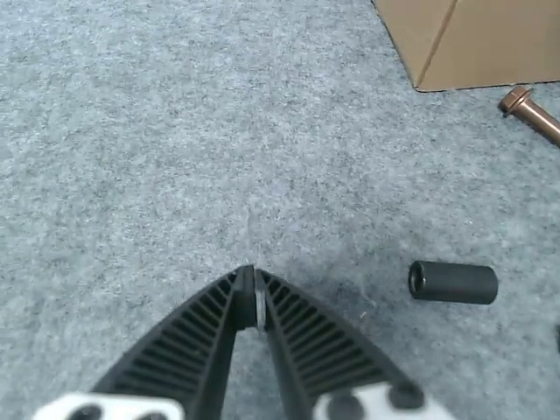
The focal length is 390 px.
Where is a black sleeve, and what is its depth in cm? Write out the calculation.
Pixel: (453, 283)
Edges: (451, 302), (454, 264)
Apparent size = √((454 - 451)² + (302 - 264)²) = 38 px
True size ≈ 1.7 cm
Depth = focal length · true size / apparent size = 390 · 1.7 / 38 = 17.4 cm
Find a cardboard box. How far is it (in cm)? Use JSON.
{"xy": [464, 38], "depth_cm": 22.6}
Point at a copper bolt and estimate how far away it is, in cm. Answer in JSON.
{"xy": [529, 112], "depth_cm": 23.9}
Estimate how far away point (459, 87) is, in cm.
26.0
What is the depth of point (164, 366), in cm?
8.4
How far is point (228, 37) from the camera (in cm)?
27.7
